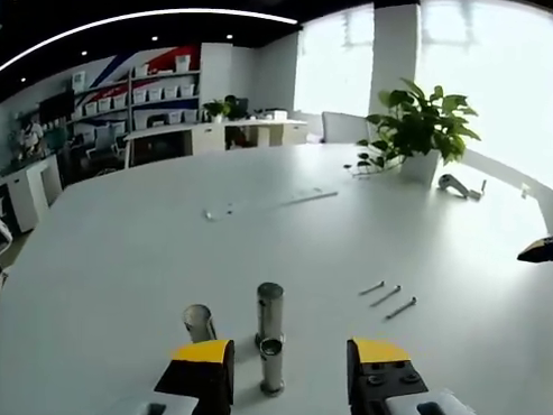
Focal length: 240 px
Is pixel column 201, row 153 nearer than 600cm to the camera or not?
Yep
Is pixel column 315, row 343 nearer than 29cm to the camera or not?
Yep
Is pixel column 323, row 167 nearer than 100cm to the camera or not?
Yep
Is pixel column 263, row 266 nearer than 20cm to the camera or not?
Nope
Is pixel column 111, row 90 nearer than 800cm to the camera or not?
Yep
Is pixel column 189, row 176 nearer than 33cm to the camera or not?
Nope
